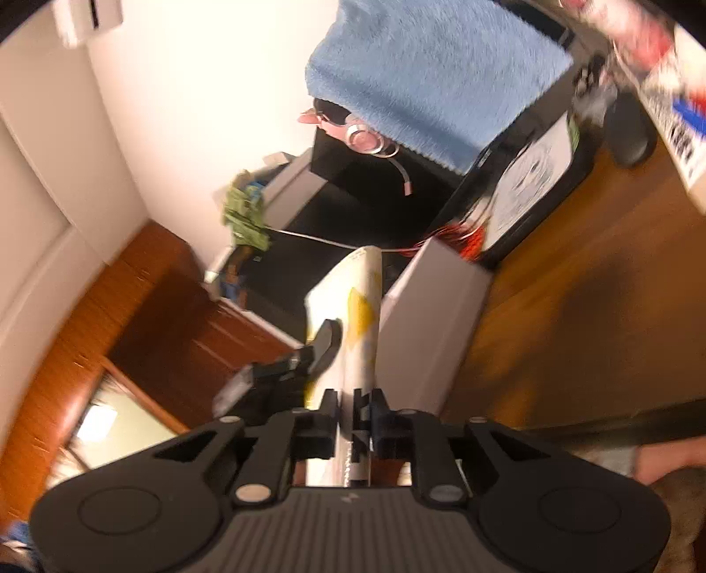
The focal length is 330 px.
What's the camera depth reading for the spot at pixel <332, 343> (m)?
Answer:
0.187 metres.
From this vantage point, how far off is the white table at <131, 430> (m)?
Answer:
I can't see the white table here.
Give me the depth of the spot at pixel <403, 452>. I need it in m.
Answer:
0.089 metres.
Point to a white box.
Answer:
<433, 326>
